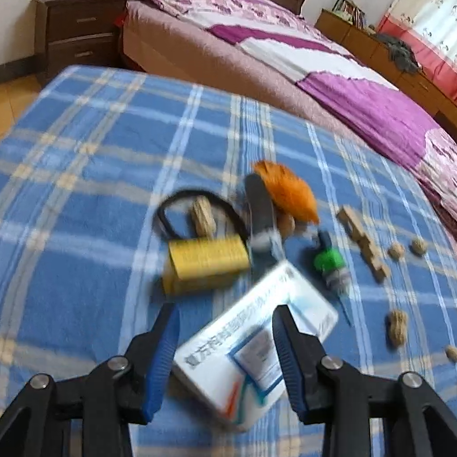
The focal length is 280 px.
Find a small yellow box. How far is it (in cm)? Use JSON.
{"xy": [199, 265], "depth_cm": 13.1}
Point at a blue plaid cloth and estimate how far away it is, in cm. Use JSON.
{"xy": [47, 267], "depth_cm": 12.5}
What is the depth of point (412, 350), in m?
0.183
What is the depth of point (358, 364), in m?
0.159
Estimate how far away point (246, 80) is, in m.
0.741
